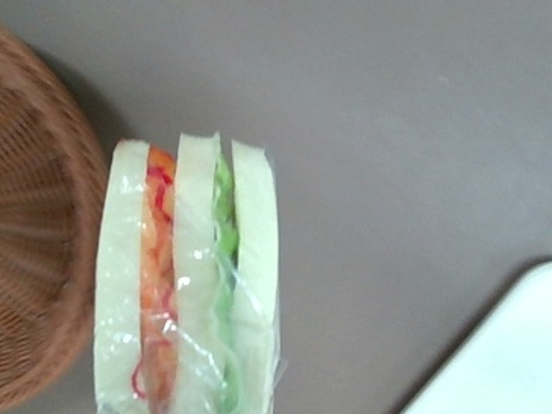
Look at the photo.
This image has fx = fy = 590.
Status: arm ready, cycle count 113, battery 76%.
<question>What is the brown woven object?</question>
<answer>A wicker basket</answer>
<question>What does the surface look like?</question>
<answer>It is a plain, smooth grey surface.</answer>
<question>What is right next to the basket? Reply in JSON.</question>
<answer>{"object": "wrapped sandwich", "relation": "next to", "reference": "basket"}</answer>
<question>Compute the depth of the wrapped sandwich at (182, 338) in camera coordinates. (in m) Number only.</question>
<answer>0.126</answer>
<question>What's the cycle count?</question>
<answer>The cycle count is 113.</answer>
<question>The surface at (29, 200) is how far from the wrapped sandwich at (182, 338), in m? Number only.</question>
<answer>0.326</answer>
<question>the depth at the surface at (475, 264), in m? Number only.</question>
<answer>0.426</answer>
